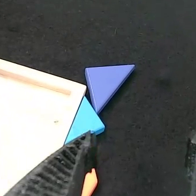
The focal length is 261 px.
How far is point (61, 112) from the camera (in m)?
0.20
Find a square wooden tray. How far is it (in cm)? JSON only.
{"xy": [14, 75], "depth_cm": 21.4}
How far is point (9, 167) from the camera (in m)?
0.17
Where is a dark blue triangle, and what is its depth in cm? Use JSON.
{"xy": [107, 81], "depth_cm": 22.1}
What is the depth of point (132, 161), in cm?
19.2
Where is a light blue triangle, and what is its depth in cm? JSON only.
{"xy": [84, 122], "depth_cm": 19.5}
